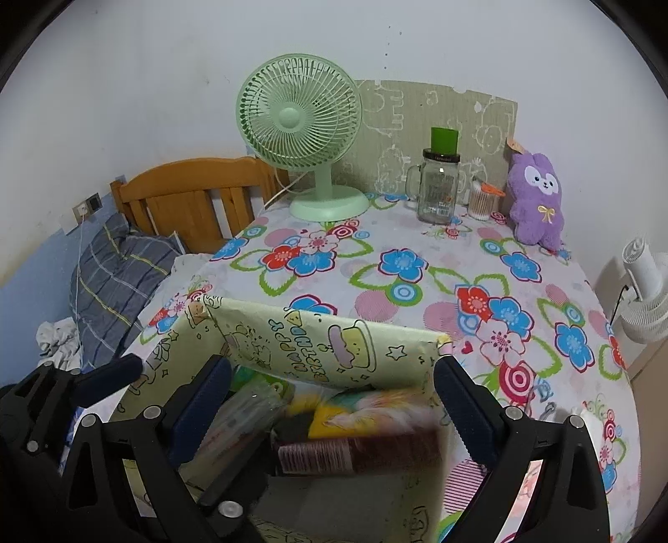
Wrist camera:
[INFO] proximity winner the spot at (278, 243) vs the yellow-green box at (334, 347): the yellow-green box at (334, 347)
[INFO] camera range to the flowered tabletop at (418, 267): 14 in
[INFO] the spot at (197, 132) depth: 24 in
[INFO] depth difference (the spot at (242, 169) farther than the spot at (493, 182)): 6 in
